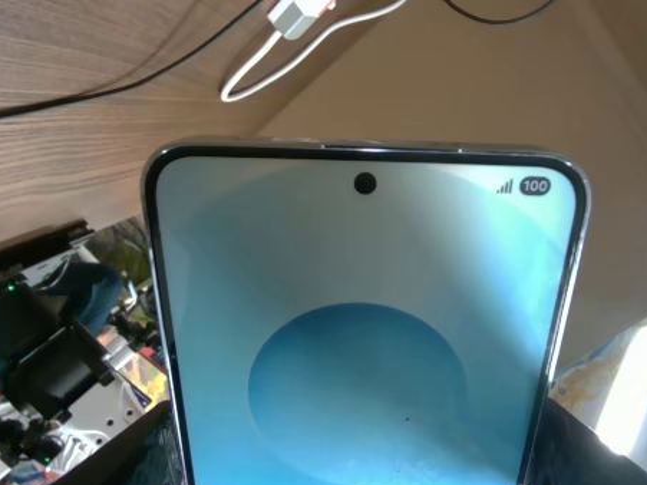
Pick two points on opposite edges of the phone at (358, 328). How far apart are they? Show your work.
Physical size ≈ 7.4 cm
Opposite edges: (162, 328), (561, 328)
Size in pixels = 561 - 162 = 399 px
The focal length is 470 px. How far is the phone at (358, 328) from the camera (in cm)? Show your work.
Distance from the camera = focal length × physical size / size in pixels = 470 × 7.4 / 399 = 8.7 cm
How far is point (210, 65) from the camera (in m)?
0.436
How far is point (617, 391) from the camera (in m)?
2.216
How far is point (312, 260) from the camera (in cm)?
8.3
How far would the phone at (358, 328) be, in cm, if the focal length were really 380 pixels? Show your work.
Distance from the camera = focal length × physical size / size in pixels = 380 × 7.4 / 399 = 7.0 cm
